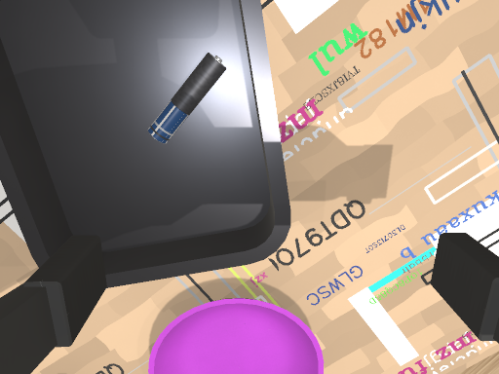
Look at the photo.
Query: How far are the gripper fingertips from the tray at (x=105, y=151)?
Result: 10.1 centimeters
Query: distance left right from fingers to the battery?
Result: left by 3.3 centimeters
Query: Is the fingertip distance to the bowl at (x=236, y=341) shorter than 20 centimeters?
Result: yes
